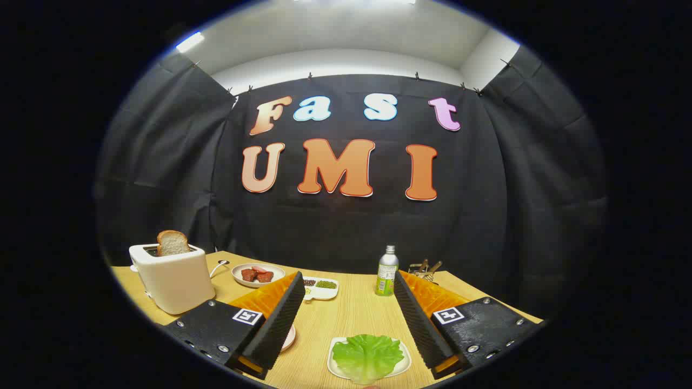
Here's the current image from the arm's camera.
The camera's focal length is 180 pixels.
[request] Give the depth of the bottle at pixel <387, 278> relative to the camera. In cm, please. Just the number.
[reply] 48.2
[request] closer one? the little divided dish at pixel <321, 288> / the table at pixel <351, 319>
[reply] table
[request] Need depth of point <237, 200> from the camera. In cm, please. Just the number.
[reply] 94.3
[request] How much distance separates the camera from point <373, 190>, in cm? Just the number.
[reply] 81.0
[request] Of the two, point <278, 217> and point <321, 292>, which one is farther back?
[reply] point <278, 217>
